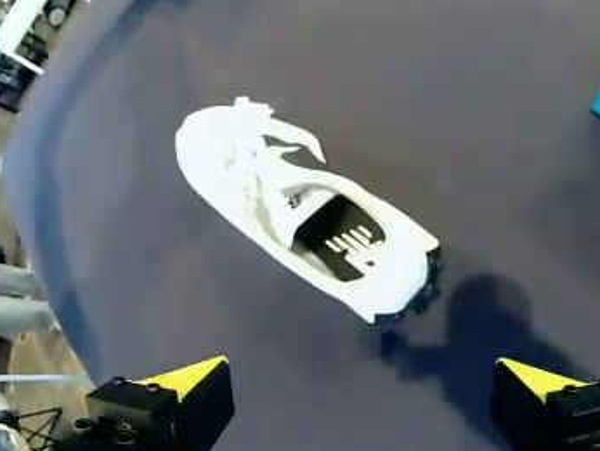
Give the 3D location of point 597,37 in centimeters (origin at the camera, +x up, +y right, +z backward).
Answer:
(21.1, 30.7, -25.6)

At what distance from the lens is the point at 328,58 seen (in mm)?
370

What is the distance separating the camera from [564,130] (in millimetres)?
266

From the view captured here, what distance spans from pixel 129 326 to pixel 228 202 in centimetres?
25.5

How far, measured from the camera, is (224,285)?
37.7cm

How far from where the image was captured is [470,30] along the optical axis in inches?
12.33

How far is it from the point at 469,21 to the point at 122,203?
48.1cm

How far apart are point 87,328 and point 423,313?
1.531 ft

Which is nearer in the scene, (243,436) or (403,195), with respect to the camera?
(403,195)

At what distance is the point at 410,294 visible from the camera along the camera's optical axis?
0.221m

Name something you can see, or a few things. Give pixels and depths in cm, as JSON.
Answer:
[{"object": "dark striped insole", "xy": [340, 236], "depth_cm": 29.7}]

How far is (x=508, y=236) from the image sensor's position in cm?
27.7

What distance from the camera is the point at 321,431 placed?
31.6cm

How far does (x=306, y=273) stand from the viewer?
258 millimetres

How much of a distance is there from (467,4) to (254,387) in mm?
472

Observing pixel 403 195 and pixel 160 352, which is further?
pixel 160 352

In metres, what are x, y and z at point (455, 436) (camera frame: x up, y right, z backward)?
(-0.192, 0.132, -0.267)
